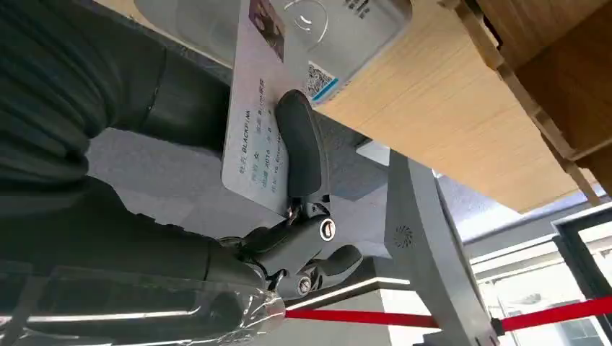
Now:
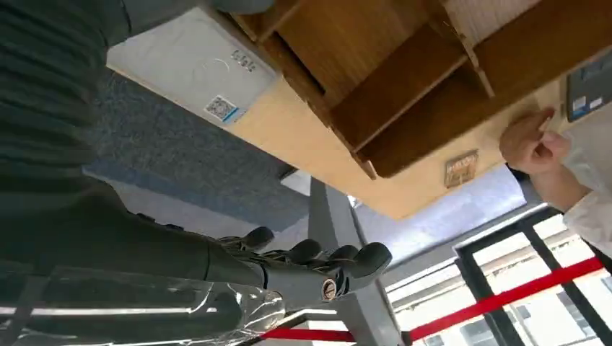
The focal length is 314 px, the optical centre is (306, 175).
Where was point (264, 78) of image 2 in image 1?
[387, 27]
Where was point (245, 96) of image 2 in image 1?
[351, 60]
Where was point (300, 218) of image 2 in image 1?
[376, 189]
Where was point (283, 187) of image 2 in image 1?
[358, 156]
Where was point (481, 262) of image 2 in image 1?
[588, 239]
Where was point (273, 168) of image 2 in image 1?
[348, 137]
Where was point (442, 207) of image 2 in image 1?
hidden
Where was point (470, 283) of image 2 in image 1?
[569, 261]
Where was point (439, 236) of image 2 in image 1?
[535, 209]
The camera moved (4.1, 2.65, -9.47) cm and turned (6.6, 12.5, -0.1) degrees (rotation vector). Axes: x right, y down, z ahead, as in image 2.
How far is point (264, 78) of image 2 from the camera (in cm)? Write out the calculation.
In image 1: (387, 27)
Lens distortion: small
With the camera's turn undone = (387, 27) rotated by (-6.6, -12.5, 0.1) degrees = (315, 73)
Shift in x = 315 − 264 = 51 px
Pixels from centre = 315 − 306 = 9 px
Depth = (focal length × move right − pixels from centre × move ahead) / shift = (314 × 4.1 − 9 × (-9.47)) / 51 = (1287.4 − (-85.23)) / 51 = 1372.63 / 51 = 26.9 cm
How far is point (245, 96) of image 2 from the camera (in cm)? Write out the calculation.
In image 1: (351, 60)
Lens distortion: small
With the camera's turn undone = (351, 60) rotated by (-6.6, -12.5, 0.1) degrees = (282, 100)
Shift in x = 282 − 245 = 37 px
Pixels from centre = 282 − 306 = -24 px
Depth = (focal length × move right − pixels from centre × move ahead) / shift = (314 × 4.1 − (-24) × (-9.47)) / 37 = (1287.4 − 227.28) / 37 = 1060.12 / 37 = 28.7 cm
